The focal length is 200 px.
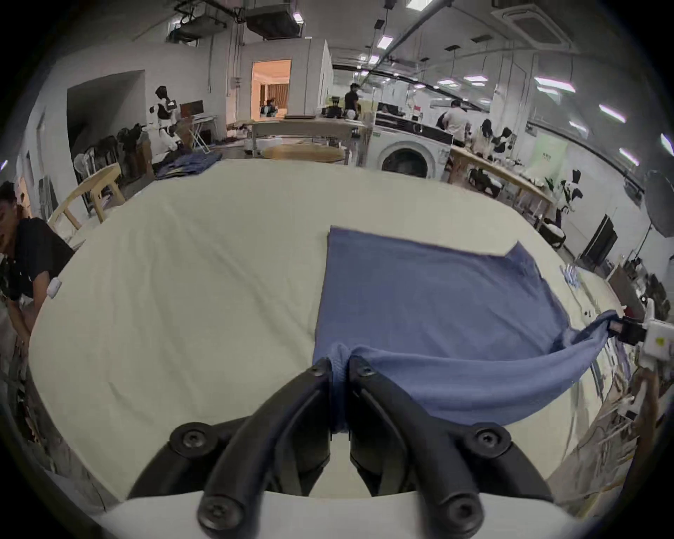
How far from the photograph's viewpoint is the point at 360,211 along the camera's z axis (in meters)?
0.497

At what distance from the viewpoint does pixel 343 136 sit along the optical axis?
1219 mm

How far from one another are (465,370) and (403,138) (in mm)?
1361

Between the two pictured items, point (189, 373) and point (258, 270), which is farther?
point (258, 270)

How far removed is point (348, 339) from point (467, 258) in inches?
13.14

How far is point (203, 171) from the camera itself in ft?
2.101

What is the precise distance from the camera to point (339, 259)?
1.131 ft

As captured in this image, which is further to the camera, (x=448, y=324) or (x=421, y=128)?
(x=421, y=128)

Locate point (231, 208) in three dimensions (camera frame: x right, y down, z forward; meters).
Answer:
(-0.263, -0.154, 0.438)

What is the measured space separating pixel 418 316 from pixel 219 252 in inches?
13.86

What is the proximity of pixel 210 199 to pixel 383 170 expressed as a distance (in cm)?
117.6

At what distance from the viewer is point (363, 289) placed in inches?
11.96

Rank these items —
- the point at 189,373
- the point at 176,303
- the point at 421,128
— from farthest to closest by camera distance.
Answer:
1. the point at 421,128
2. the point at 176,303
3. the point at 189,373

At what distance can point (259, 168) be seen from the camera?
0.696 meters

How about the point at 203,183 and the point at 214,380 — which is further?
the point at 203,183

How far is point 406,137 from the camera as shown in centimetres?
107.0

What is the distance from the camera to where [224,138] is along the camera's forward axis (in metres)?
4.089

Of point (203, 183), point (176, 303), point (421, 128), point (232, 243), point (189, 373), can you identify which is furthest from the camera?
point (421, 128)

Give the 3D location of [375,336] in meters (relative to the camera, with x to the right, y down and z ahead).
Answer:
(0.049, 0.087, 0.248)

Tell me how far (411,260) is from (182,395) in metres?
0.415

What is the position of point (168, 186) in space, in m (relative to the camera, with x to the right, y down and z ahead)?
(-0.628, -0.312, 0.527)

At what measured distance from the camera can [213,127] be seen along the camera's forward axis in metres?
3.650

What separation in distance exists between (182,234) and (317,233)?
0.300 m
